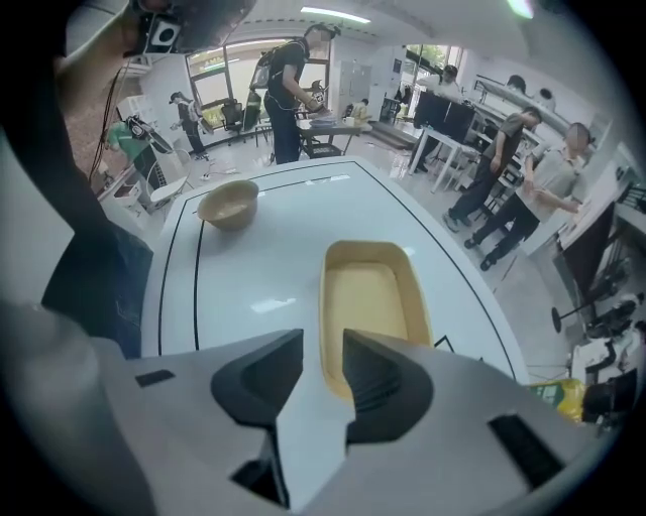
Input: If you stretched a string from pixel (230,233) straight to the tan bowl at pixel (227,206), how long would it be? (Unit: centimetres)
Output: 6.6
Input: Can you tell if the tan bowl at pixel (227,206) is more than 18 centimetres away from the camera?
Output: yes
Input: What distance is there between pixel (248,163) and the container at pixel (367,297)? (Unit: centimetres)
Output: 279.2
